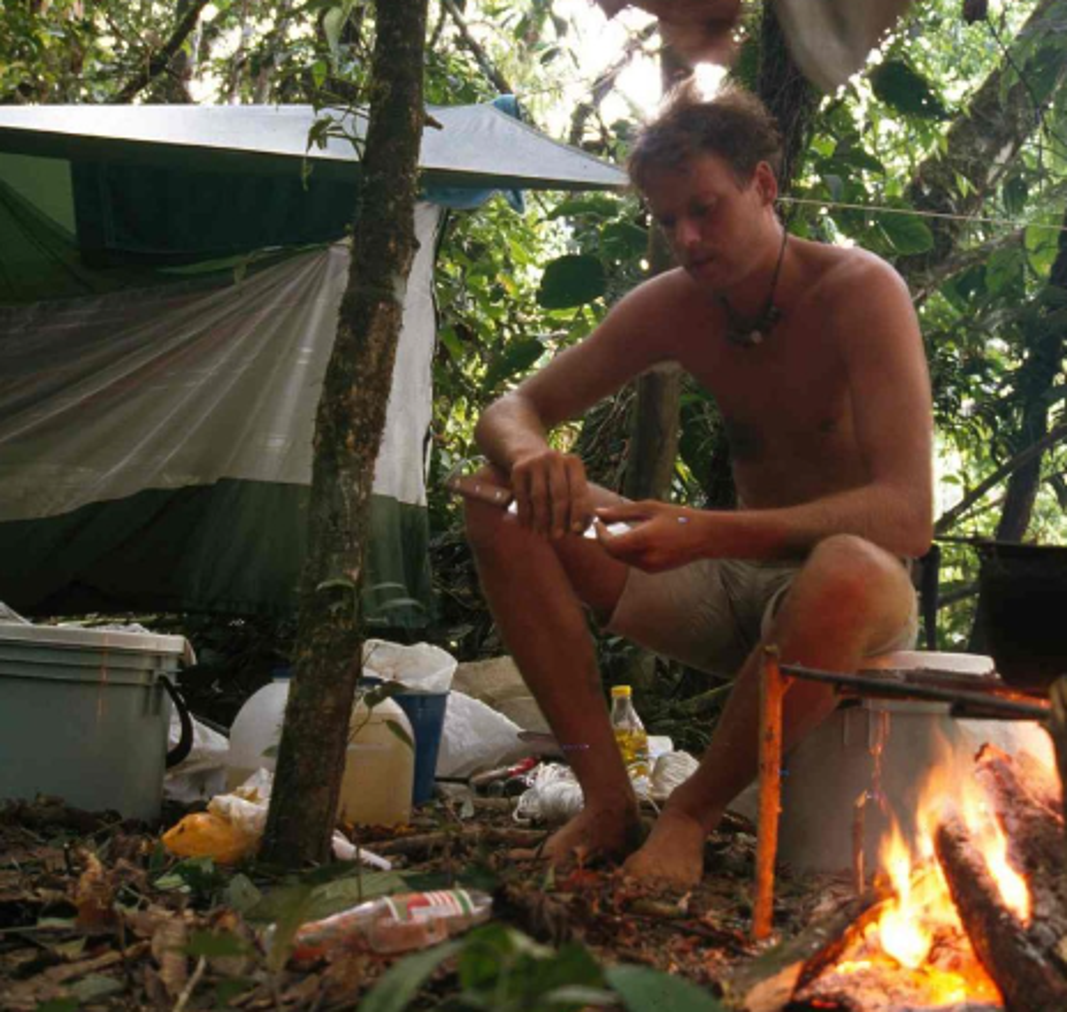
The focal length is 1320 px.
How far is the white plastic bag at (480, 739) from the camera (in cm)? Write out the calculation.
Endpoints: (439, 745), (524, 745)
Physical size ≈ 23.6 cm
Apparent size = 524 − 439 = 85 px
Depth = focal length × physical size ÷ apparent size = 1320 × 23.6 ÷ 85 = 366.5 cm
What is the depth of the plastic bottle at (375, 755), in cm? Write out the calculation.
Endpoints: (384, 699), (376, 828)
Physical size ≈ 27.7 cm
Apparent size = √((384 − 376)² + (828 − 699)²) = 129 px
Depth = focal length × physical size ÷ apparent size = 1320 × 27.7 ÷ 129 = 283.4 cm
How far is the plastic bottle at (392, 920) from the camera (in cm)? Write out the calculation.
Endpoints: (292, 945), (490, 905)
Physical size ≈ 25.1 cm
Apparent size = √((490 − 292)² + (945 − 905)²) = 202 px
Depth = focal length × physical size ÷ apparent size = 1320 × 25.1 ÷ 202 = 164.0 cm
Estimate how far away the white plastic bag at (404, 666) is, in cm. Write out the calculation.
Endpoints: (361, 657), (456, 670)
Physical size ≈ 24.7 cm
Apparent size = √((456 − 361)² + (670 − 657)²) = 96 px
Depth = focal length × physical size ÷ apparent size = 1320 × 24.7 ÷ 96 = 339.6 cm
